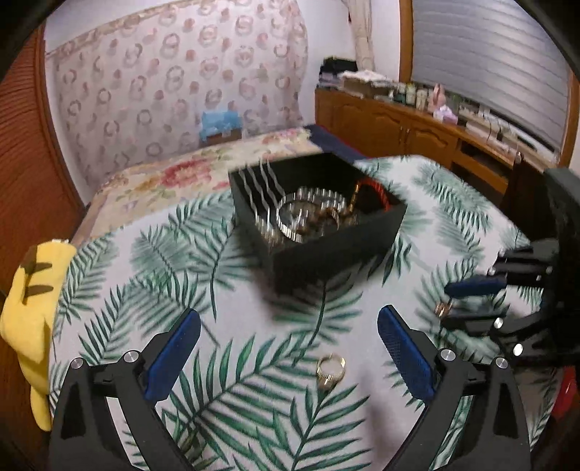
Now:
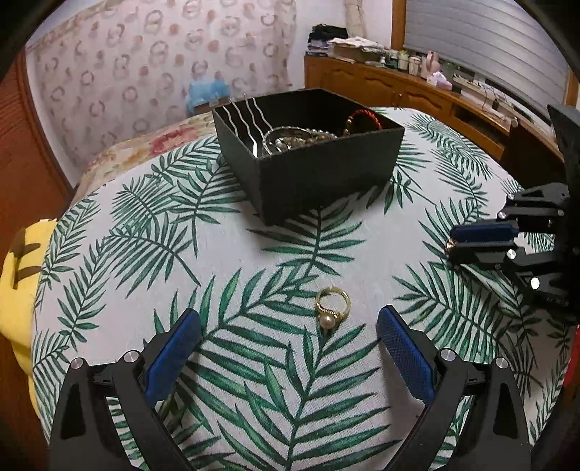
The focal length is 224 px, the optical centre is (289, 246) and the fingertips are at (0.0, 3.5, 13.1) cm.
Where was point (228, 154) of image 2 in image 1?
[243, 218]
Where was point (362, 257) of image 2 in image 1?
[358, 327]
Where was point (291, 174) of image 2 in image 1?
[300, 259]
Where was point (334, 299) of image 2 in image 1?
[333, 364]
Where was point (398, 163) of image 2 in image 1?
[401, 227]
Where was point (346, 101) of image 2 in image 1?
[354, 169]
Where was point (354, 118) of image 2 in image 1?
[361, 188]
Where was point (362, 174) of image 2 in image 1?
[365, 249]
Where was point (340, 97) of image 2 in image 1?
[349, 163]
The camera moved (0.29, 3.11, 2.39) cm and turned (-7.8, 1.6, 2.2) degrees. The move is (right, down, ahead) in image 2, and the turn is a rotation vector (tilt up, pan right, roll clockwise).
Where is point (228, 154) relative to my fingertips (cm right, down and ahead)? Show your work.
Same point in image 1: (243, 218)
Lens distortion: too large to triangulate
Depth ≈ 18.2 cm
Right of the camera ≈ -5.5 cm
Down from the camera ≈ -8.2 cm
Offset = (right, down, depth) − fingertips = (-5.5, -8.2, 18.2) − (0.0, 3.5, 13.1) = (-5.5, -11.7, 5.1) cm
Would the fingertips close on that exact spot? no
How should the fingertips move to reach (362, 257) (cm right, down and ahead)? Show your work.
Same point in image 1: (358, 327)
Lens distortion: too large to triangulate
Depth ≈ 14.1 cm
Right of the camera = (x − centre x) × depth ÷ focal length = (362 − 289) × 14.1 ÷ 224 = 4.6 cm
Down from the camera = (y − centre y) × depth ÷ focal length = (257 − 246) × 14.1 ÷ 224 = 0.7 cm
Offset = (right, down, depth) − fingertips = (4.6, 0.7, 14.1) − (0.0, 3.5, 13.1) = (4.6, -2.8, 1.0) cm
Would the fingertips close on that exact spot? no
